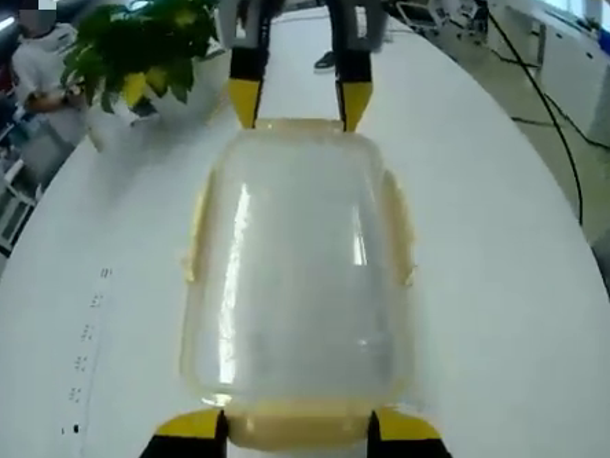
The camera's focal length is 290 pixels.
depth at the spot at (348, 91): 0.177m
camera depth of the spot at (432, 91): 0.431m
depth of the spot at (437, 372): 0.181m
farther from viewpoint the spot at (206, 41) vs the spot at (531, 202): the spot at (206, 41)
